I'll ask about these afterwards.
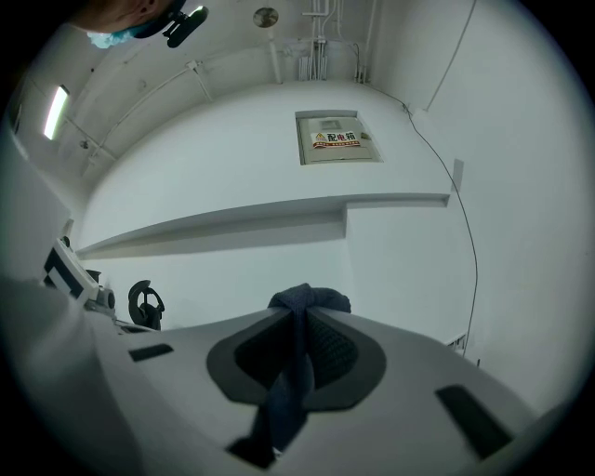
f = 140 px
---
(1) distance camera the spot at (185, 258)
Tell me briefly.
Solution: Estimated at 72.6 centimetres.
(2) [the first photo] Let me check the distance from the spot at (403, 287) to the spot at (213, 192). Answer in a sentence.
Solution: It comes to 101.6 centimetres.
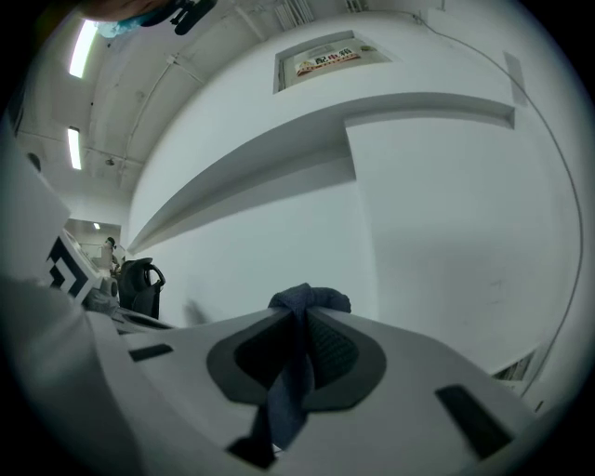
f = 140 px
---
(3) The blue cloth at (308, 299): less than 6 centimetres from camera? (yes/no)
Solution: No
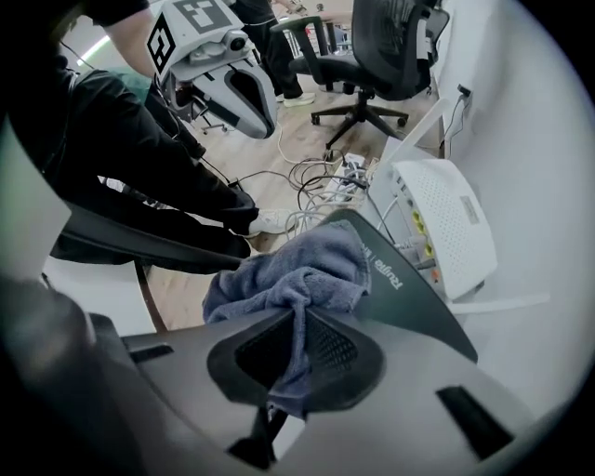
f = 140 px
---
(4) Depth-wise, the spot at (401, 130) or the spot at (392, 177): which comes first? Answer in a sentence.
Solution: The spot at (392, 177) is closer.
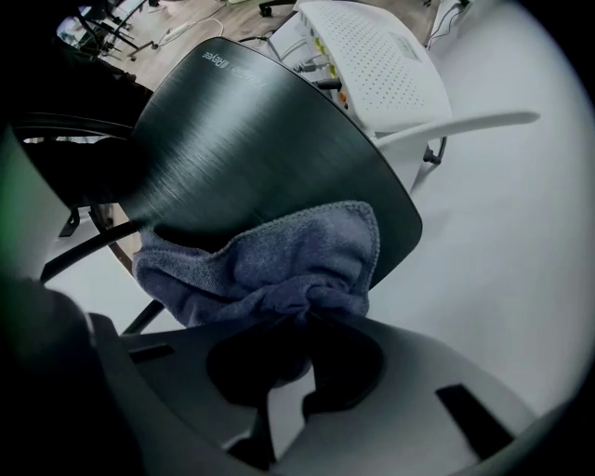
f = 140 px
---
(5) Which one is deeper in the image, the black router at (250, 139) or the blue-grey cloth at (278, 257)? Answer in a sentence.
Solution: The blue-grey cloth is farther.
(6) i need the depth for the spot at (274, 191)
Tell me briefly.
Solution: Looks like 8.0 centimetres.
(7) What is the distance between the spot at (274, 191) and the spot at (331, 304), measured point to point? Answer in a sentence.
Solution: My estimate is 8.6 centimetres.
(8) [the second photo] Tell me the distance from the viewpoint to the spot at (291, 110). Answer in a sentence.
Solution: That's 32.7 centimetres.
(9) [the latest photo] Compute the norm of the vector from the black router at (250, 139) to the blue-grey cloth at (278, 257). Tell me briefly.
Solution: roughly 7.9 centimetres
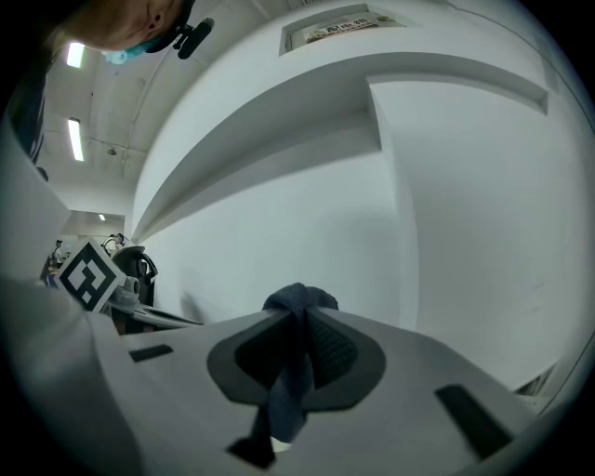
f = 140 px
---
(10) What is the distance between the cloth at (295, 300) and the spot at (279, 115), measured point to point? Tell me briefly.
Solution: Approximately 45.5 centimetres.
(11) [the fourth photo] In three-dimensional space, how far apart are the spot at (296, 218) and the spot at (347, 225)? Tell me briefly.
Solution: Just about 3.7 centimetres.
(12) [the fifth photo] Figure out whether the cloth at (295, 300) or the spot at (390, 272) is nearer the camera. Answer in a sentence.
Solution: The cloth at (295, 300) is closer to the camera.
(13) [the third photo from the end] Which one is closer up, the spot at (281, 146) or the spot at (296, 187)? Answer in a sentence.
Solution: The spot at (296, 187) is nearer.
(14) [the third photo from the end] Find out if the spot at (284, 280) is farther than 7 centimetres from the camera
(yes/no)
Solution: Yes
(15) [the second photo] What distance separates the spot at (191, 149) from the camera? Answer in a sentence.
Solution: I'd estimate 56.4 centimetres.
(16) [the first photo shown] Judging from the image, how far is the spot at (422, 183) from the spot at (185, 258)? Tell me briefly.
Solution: About 144.1 centimetres, straight-line.
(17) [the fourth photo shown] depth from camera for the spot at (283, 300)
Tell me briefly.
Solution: 9.5 centimetres or so.
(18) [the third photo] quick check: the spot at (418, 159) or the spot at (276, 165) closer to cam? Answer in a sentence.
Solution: I'd say the spot at (418, 159).
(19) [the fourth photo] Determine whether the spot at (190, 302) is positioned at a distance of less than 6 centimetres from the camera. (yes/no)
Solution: No
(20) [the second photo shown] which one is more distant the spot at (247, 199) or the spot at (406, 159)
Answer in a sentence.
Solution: The spot at (247, 199) sits farther back.
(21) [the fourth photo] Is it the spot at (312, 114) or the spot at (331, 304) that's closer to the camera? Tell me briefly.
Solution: Going with the spot at (312, 114).
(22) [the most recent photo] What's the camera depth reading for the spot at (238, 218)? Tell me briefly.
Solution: 47.9 centimetres or so.
